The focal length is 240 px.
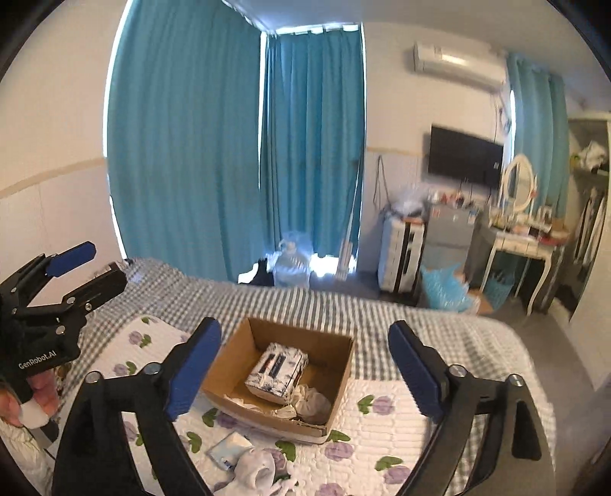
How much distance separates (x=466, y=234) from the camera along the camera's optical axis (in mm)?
1461

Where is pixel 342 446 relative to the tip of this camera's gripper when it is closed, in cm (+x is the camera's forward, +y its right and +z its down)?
(17.6, 6.4, 29.3)

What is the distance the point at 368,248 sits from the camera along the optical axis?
7.038ft

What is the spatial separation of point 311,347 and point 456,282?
50.17 inches

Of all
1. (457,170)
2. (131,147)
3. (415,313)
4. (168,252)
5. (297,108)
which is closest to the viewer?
(415,313)

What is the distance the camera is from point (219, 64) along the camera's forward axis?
1.156m

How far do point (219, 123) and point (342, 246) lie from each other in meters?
1.453

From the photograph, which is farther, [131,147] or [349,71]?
[349,71]

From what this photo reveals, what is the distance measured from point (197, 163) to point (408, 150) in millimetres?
1619

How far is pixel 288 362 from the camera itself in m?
0.413

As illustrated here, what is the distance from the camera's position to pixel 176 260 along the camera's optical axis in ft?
4.119

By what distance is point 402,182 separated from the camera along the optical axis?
1818mm

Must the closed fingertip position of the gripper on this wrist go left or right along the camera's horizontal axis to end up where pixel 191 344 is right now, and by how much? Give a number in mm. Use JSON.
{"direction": "left", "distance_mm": 51}

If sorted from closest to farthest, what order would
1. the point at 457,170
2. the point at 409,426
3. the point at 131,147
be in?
the point at 409,426
the point at 131,147
the point at 457,170

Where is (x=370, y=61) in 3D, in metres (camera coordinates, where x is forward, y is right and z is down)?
(1.469, 0.576, -1.694)

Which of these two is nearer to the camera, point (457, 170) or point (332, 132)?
point (457, 170)

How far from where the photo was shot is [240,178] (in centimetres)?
176.2

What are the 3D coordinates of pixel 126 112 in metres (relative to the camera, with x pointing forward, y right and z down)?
(0.683, -0.812, -0.651)

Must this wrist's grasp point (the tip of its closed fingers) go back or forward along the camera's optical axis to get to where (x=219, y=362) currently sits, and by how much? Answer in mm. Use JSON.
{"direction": "forward", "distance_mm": 236}

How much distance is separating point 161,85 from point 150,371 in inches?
54.17

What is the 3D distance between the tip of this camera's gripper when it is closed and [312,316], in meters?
0.476

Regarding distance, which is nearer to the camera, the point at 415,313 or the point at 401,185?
the point at 415,313

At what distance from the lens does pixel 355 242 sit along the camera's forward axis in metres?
2.176

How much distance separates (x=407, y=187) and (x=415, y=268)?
0.656 metres

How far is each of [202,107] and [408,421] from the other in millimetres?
1723

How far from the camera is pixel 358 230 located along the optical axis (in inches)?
84.31

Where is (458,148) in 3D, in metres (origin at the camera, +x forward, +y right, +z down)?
(1.484, 1.260, -0.882)
